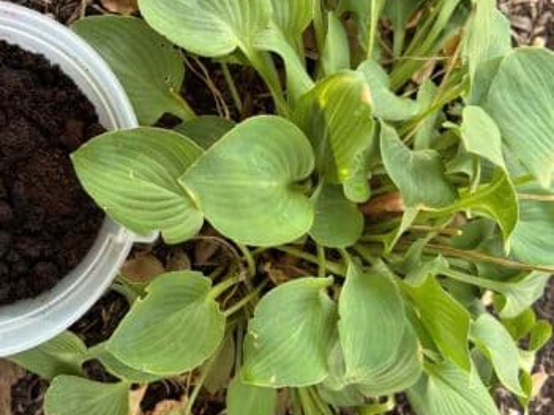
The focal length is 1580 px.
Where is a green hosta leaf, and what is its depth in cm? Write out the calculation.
Location: (256, 182)
Edges: (245, 243), (267, 115)
Apparent size = √((267 − 245)² + (243 − 115)²) = 130 px
Physical size ≈ 5.1 cm
Distance from the camera = focal length × physical size / apparent size = 1580 × 5.1 / 130 = 62.0 cm
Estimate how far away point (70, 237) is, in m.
0.69
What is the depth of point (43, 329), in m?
0.68
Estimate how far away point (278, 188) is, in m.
0.64
